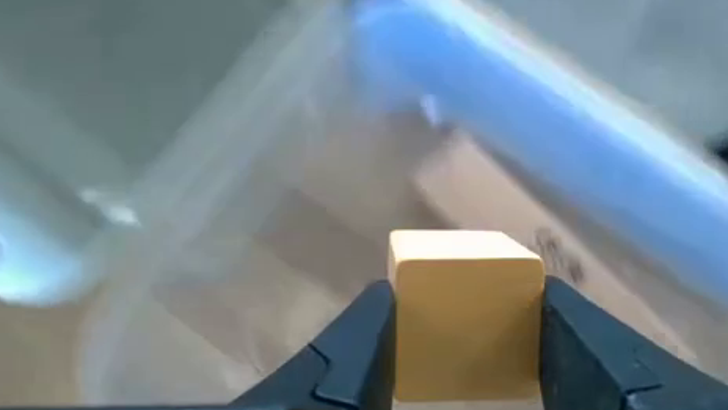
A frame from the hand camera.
Prompt: From where this photo was taken, how far away is the pale block at (466,313)?
Response: Along the camera's viewing axis, the pale block at (466,313) is 94 mm out.

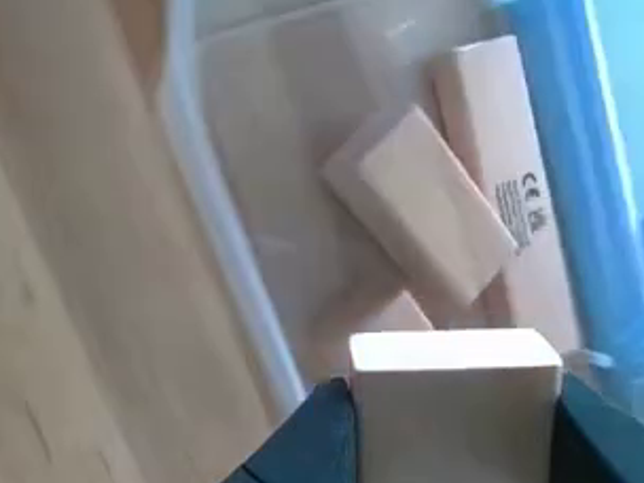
Prompt: From where this photo was taken, how far away is the pale wooden block at (454,418)?
Response: Along the camera's viewing axis, the pale wooden block at (454,418) is 98 mm out.

